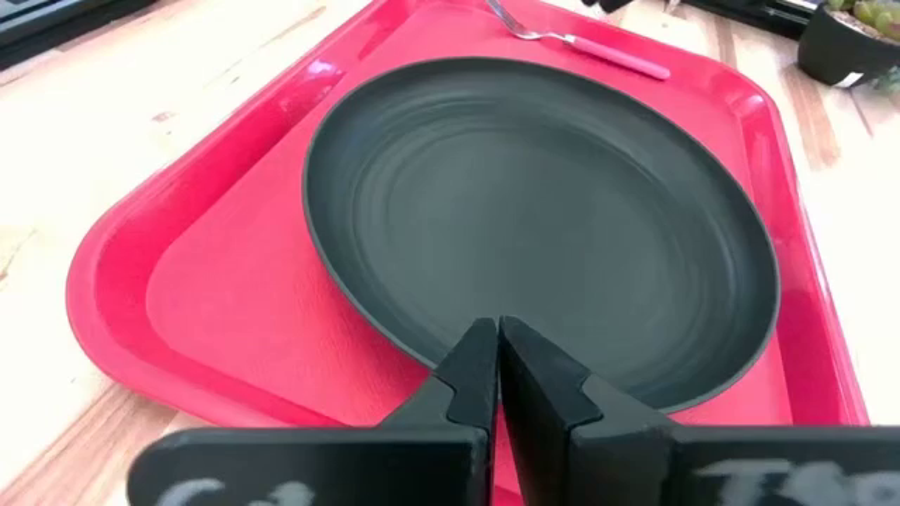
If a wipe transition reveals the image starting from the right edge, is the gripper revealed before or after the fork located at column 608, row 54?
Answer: After
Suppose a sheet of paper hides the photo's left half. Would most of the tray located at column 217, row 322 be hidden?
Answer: Yes
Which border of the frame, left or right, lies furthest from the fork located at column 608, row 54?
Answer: Left
